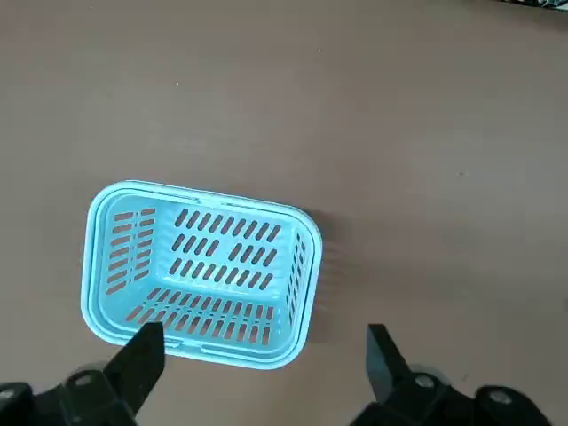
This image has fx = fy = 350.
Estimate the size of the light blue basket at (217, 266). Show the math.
Actual size ≈ 32.0 cm
Edges: (84, 256), (315, 294)
Size in the image = √((315 - 84)² + (294 - 256)²) = 234 px
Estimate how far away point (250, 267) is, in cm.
64.8
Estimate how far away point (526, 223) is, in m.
0.627
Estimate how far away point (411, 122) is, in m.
0.611
